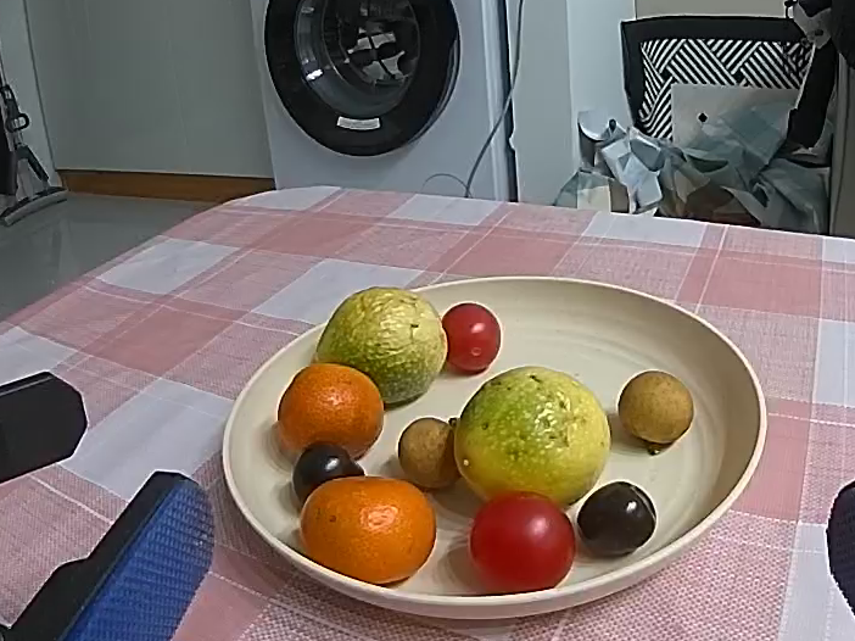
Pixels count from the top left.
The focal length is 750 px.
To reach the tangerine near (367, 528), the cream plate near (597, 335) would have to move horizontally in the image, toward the left.
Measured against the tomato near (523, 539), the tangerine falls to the left in the image.
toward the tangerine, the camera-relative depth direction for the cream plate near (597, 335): closer
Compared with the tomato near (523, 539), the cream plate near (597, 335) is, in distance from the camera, farther.
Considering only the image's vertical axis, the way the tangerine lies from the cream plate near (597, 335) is down.
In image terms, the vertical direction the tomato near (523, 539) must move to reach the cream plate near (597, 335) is up.
